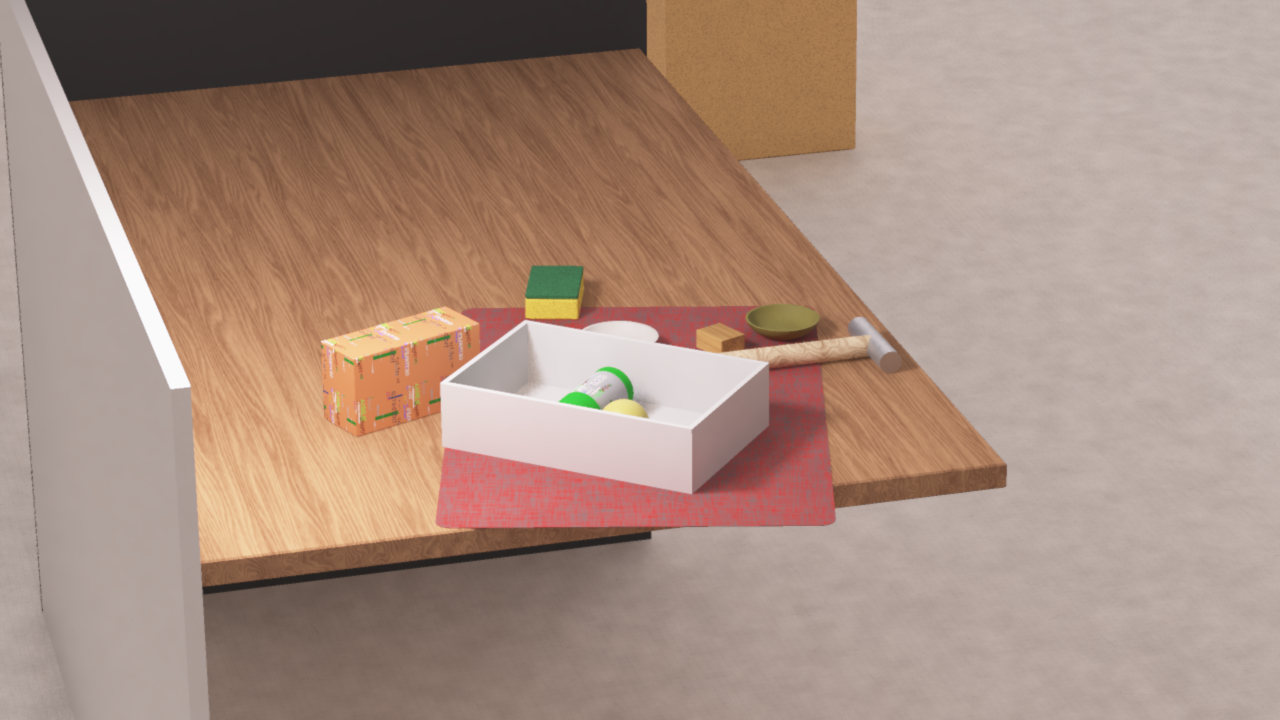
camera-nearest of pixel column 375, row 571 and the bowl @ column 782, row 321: The bowl @ column 782, row 321.
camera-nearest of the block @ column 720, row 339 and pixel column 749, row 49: The block @ column 720, row 339.
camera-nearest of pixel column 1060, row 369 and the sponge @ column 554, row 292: The sponge @ column 554, row 292.
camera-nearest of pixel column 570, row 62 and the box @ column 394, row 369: The box @ column 394, row 369.
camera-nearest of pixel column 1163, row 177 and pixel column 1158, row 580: Pixel column 1158, row 580.
